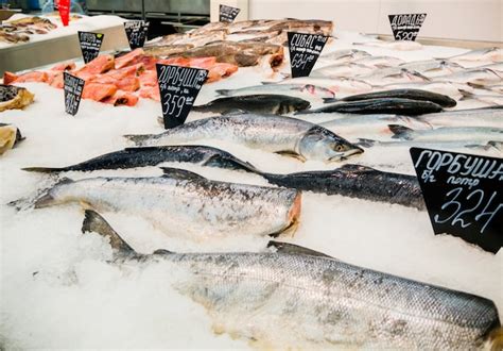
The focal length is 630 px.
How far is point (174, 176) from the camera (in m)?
0.856
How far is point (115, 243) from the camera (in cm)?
75.5
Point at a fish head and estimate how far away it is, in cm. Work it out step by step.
Location: (326, 146)
Endpoints: (299, 141), (362, 151)
Size in pixels = √((362 - 299)² + (151 - 141)²) = 64 px
True size ≈ 9.6 cm
Distance = focal length × true size / size in pixels = 630 × 9.6 / 64 = 94.5 cm
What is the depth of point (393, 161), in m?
0.935
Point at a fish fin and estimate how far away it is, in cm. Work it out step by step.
Location: (295, 249)
Endpoints: (267, 244), (335, 258)
Size in pixels = √((335 - 267)² + (258 - 244)²) = 69 px
True size ≈ 8.0 cm
Distance = focal length × true size / size in pixels = 630 × 8.0 / 69 = 73.0 cm
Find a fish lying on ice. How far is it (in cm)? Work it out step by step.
Location: (184, 203)
Endpoints: (39, 197), (298, 214)
Size in pixels = √((298 - 39)² + (214 - 197)²) = 260 px
True size ≈ 33.3 cm
Distance = focal length × true size / size in pixels = 630 × 33.3 / 260 = 80.7 cm
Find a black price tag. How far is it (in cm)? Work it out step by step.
Location: (178, 92)
Endpoints: (169, 128), (184, 67)
Size in pixels = √((184 - 169)² + (128 - 67)²) = 63 px
True size ≈ 11.1 cm
Distance = focal length × true size / size in pixels = 630 × 11.1 / 63 = 111.0 cm
